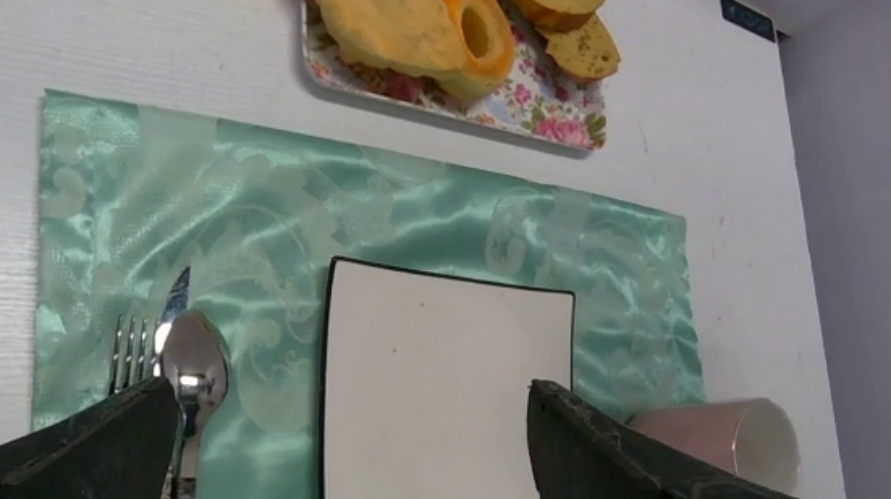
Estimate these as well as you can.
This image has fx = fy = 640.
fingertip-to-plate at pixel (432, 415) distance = 0.298 m.
